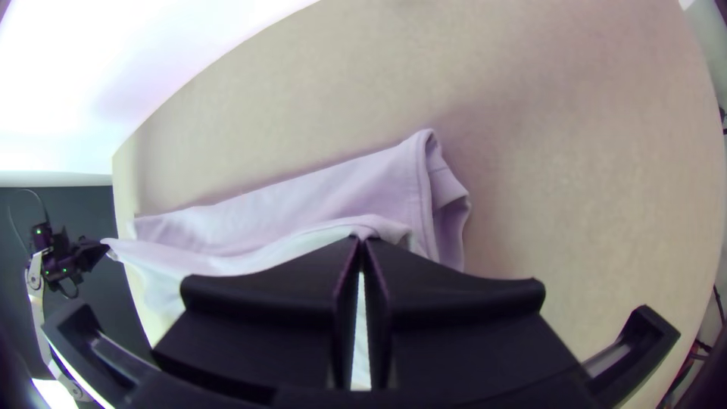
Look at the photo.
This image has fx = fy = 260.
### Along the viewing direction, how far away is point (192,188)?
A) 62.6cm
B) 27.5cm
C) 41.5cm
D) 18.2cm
B

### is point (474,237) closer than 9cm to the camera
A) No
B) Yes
A

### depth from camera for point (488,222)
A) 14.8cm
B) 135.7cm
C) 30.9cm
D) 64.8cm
A

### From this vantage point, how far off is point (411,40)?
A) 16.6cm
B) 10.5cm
A

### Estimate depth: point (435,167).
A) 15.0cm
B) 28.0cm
A

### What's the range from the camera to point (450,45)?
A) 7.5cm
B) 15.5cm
B

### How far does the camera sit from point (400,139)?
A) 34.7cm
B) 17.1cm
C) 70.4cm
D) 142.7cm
B

